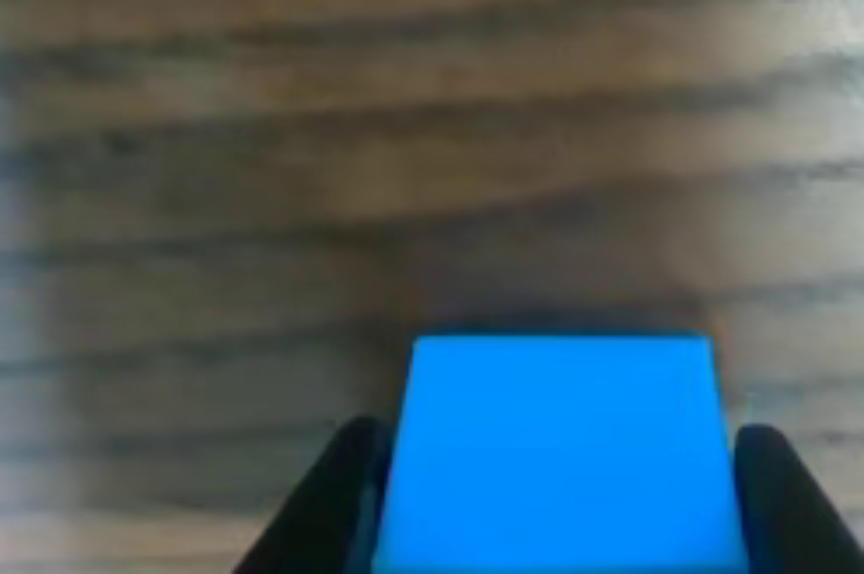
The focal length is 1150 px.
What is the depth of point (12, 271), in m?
0.094
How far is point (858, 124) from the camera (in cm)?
9.0
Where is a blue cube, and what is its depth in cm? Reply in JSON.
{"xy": [564, 551], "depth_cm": 7.5}
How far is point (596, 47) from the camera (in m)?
0.087
